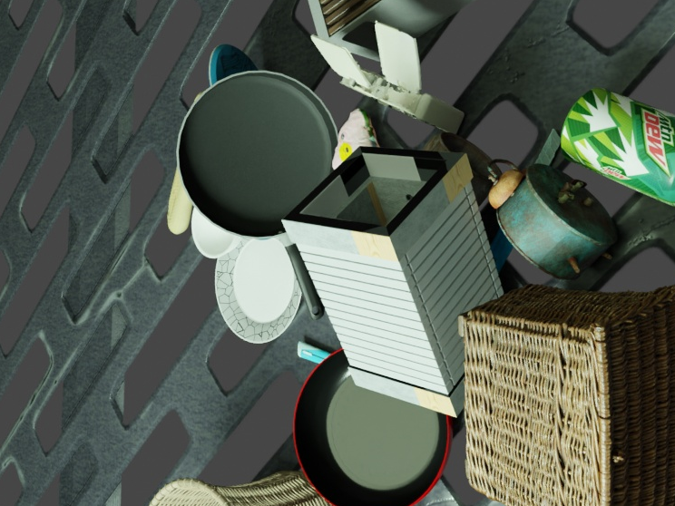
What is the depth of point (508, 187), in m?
0.963
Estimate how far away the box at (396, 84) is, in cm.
100.8
